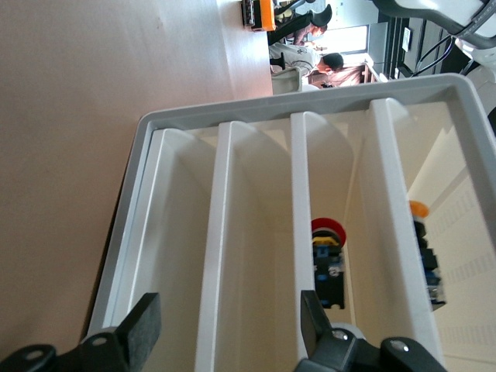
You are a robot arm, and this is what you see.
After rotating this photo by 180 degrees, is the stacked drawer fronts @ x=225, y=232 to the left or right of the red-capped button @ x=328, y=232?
right
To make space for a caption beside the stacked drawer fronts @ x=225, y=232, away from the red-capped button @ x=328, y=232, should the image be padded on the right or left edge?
left
